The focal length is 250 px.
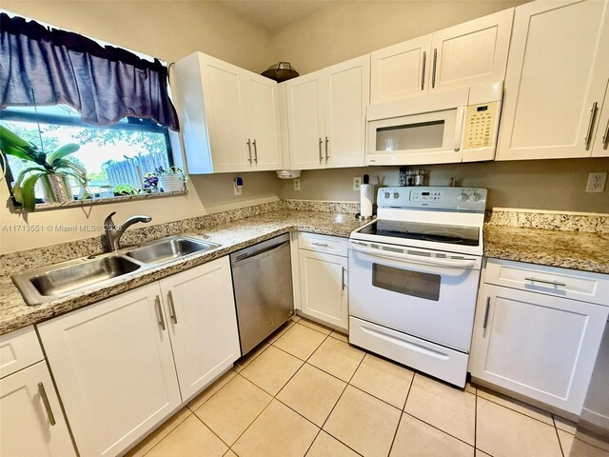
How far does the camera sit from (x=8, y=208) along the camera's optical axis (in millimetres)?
1226

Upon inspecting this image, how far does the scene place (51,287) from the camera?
4.17 feet

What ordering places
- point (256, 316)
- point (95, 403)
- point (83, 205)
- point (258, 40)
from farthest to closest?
point (258, 40) > point (256, 316) > point (83, 205) > point (95, 403)

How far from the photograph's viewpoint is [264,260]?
1.79 metres

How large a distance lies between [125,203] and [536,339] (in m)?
2.48

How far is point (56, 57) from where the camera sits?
130cm

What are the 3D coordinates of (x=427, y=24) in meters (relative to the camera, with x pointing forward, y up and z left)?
(1.77, 1.45, -0.88)

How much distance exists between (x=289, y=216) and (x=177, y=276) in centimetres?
126

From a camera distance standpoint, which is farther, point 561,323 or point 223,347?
point 223,347

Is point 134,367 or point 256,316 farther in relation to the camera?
point 256,316

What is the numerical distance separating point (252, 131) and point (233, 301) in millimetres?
1314

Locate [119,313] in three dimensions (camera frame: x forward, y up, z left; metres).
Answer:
(1.09, -0.37, 0.81)

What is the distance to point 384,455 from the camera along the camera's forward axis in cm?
119

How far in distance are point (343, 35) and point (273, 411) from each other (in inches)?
111

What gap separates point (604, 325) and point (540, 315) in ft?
0.69

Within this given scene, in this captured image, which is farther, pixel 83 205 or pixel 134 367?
pixel 83 205

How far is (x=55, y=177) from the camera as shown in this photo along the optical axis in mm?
1348

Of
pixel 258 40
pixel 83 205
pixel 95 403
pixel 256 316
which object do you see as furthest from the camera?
pixel 258 40

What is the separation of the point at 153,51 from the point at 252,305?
1860 mm

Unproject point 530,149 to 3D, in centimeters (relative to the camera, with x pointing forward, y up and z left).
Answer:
(137, 44, -124)

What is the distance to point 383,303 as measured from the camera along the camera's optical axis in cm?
165

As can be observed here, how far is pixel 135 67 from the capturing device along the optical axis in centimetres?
159

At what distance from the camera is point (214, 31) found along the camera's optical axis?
202cm
